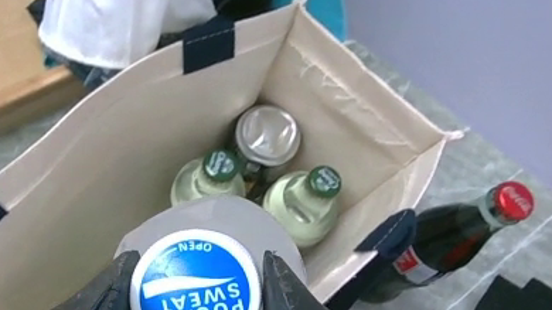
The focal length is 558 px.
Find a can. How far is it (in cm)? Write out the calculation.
Location: (266, 129)
Opposite edges: (256, 107), (278, 176)
Span in pixels = sqrt((278 - 256)**2 + (176 - 107)**2) = 72 px
Actual span ~ 6.1 cm
Depth = focal length * actual span / span in pixels = 558 * 6.1 / 72 = 47.3 cm
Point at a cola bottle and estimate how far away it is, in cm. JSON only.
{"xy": [457, 231], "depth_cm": 41.4}
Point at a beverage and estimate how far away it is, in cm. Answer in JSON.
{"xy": [194, 296], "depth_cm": 12.0}
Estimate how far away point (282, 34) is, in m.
0.40
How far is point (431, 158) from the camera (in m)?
0.36
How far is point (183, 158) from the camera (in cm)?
47.9
